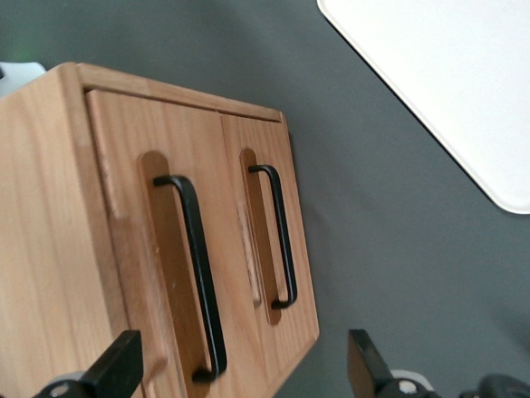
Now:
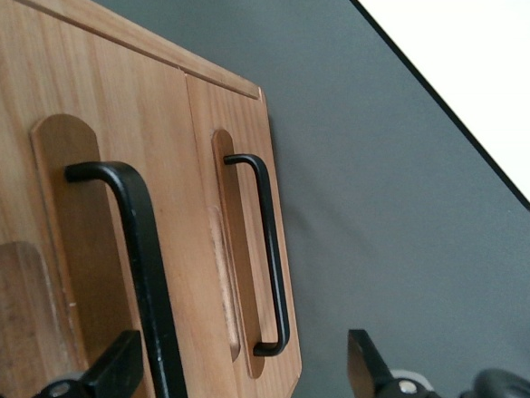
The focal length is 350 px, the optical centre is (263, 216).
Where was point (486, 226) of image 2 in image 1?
[459, 215]
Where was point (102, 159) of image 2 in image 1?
[170, 173]
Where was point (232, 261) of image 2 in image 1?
[254, 240]
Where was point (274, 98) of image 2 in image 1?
[292, 119]
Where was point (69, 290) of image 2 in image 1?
[155, 242]
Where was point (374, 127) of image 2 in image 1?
[369, 139]
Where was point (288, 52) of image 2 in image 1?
[302, 83]
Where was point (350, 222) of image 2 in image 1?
[353, 215]
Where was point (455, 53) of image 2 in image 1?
[428, 81]
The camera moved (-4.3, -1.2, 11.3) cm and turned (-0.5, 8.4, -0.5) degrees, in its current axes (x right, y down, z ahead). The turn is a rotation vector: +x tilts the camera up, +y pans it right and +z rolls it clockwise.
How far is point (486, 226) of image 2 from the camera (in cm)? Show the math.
Match in image 1: (459, 215)
Lens distortion: small
With the camera's turn undone = (459, 215) rotated by (0.5, -8.4, 0.5) degrees = (396, 213)
Disparity in x = 396 - 486 = -90 px
Pixels from centre = 396 - 263 = 133 px
Depth = (focal length * move right - pixels from centre * move ahead) / disparity = (350 * (-4.3) - 133 * 11.3) / (-90) = (-1505 - 1502.9) / (-90) = -3007.9 / (-90) = 33.4 cm
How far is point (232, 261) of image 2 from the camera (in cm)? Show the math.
Match in image 1: (254, 240)
Lens distortion: small
With the camera's turn undone = (254, 240) rotated by (0.5, -8.4, 0.5) degrees = (202, 237)
Disparity in x = 202 - 232 = -30 px
Pixels from centre = 202 - 263 = -61 px
Depth = (focal length * move right - pixels from centre * move ahead) / disparity = (350 * (-4.3) - (-61) * 11.3) / (-30) = (-1505 - (-689.3)) / (-30) = -815.7 / (-30) = 27.2 cm
